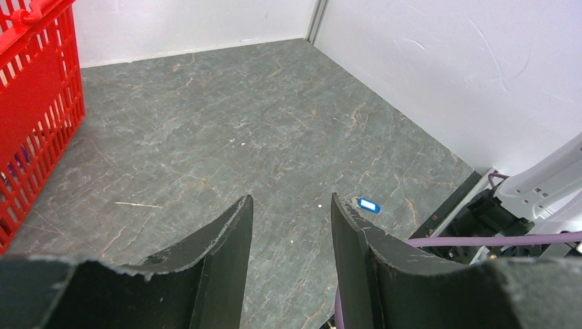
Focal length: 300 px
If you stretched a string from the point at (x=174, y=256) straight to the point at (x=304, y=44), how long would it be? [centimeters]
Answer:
103.4 cm
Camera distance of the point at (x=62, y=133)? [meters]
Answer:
0.469 m
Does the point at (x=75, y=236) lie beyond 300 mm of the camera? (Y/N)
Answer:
Y
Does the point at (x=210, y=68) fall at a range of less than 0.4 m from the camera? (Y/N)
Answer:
N
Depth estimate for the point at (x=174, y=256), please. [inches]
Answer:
3.0 in
